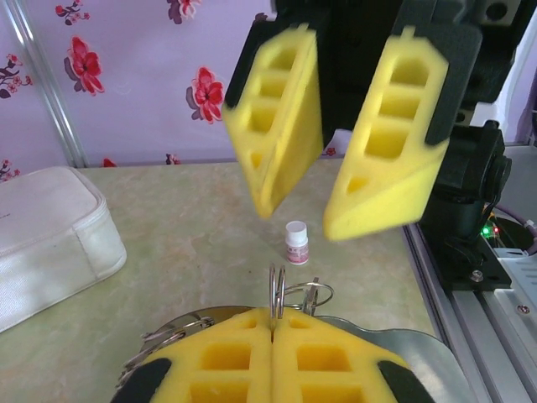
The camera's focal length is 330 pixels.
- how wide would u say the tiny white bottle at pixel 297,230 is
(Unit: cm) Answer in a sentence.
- A grasp on the tiny white bottle at pixel 297,230 requires a jaw opening of about 2.6 centimeters.
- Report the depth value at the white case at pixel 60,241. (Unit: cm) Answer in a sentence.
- The camera is separated from the white case at pixel 60,241 by 37.7 centimeters.
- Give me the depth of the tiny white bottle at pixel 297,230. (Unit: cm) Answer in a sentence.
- In this image, the depth of the tiny white bottle at pixel 297,230 is roughly 40.0 centimeters.
